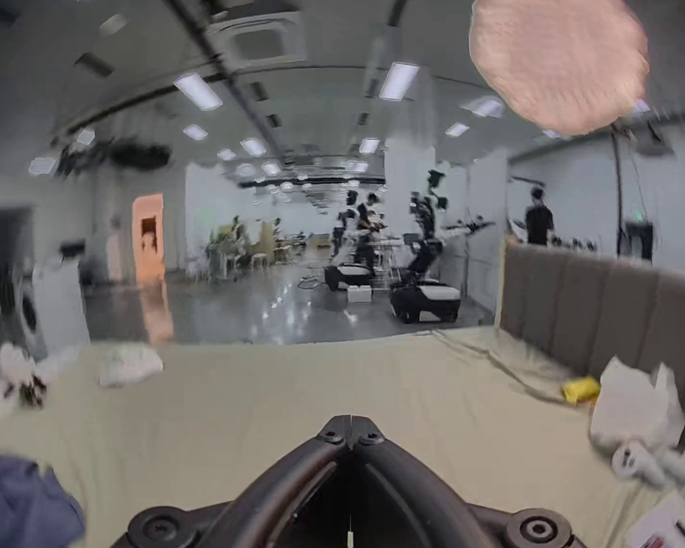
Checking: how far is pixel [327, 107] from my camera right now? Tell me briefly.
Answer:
I'd estimate 5.6 m.
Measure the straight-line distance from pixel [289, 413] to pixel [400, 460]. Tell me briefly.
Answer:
0.6 m
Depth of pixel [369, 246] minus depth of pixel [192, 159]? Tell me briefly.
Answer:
About -1.9 m.
